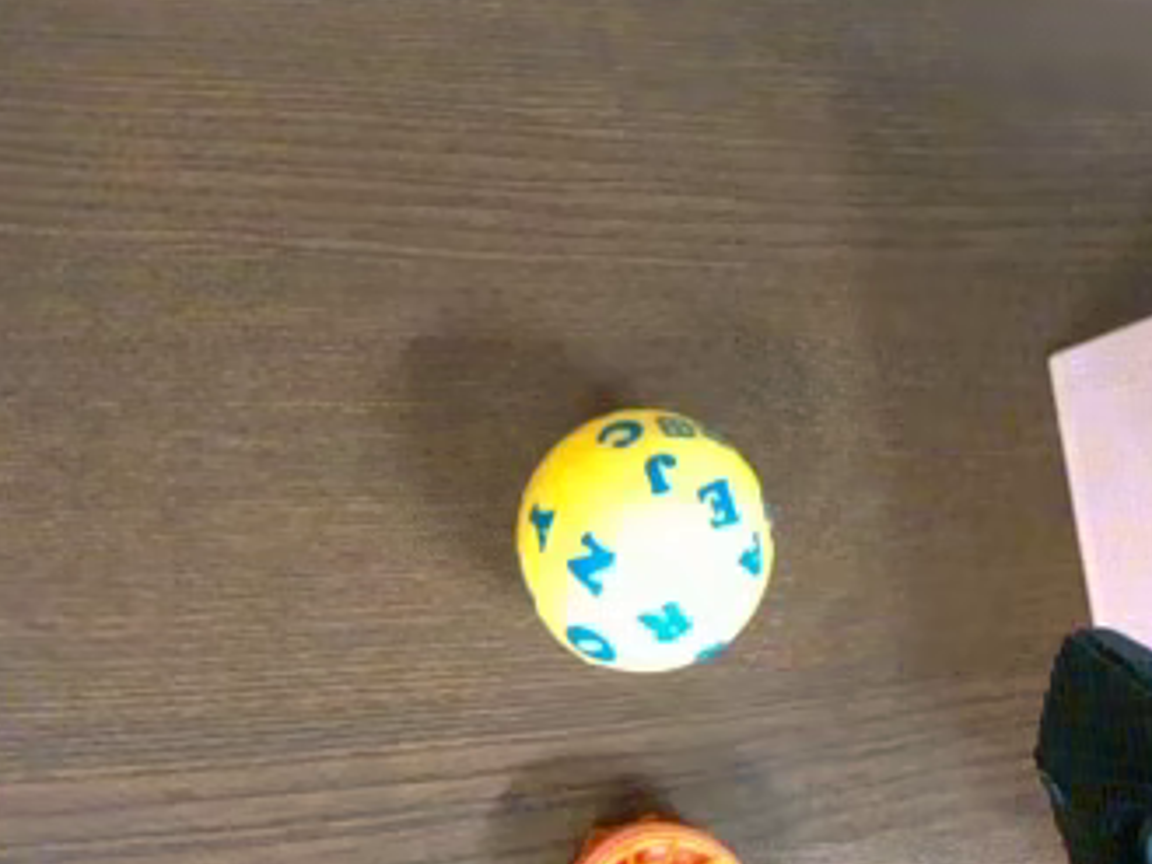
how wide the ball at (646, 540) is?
2.5 inches

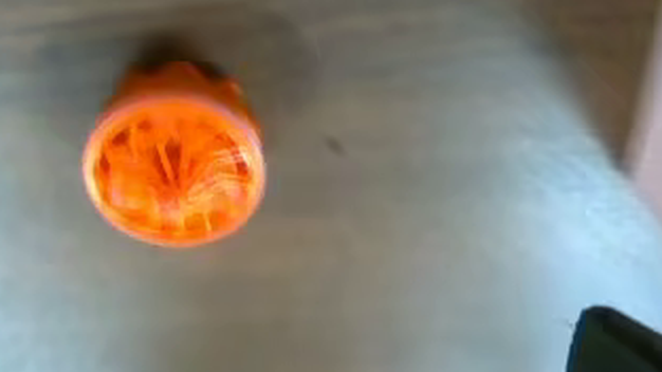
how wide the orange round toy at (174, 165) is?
2.0 inches

